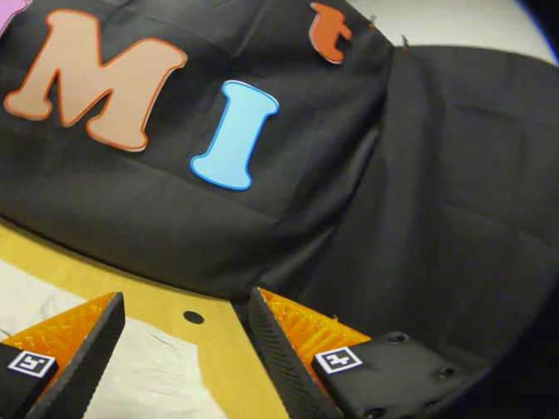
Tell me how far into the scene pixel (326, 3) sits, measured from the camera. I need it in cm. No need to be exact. The camera is 69 cm from pixel (326, 3).
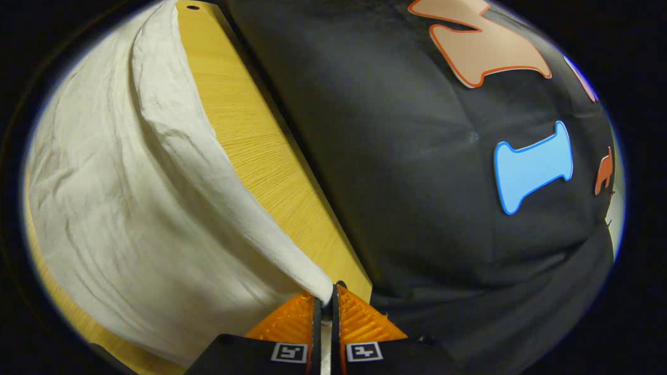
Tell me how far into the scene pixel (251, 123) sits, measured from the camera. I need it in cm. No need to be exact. The camera is 27 cm from pixel (251, 123).
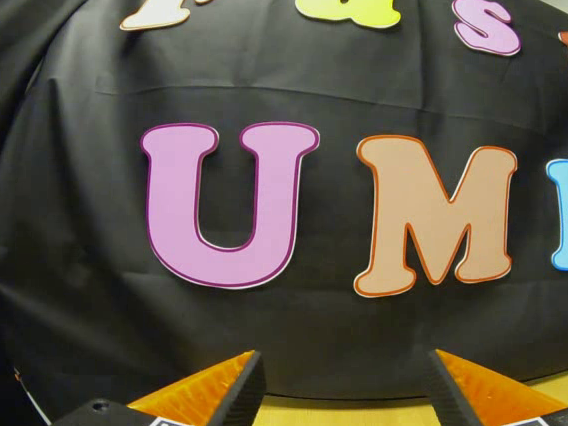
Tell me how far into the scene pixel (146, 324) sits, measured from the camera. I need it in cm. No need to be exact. The camera is 55 cm from pixel (146, 324).
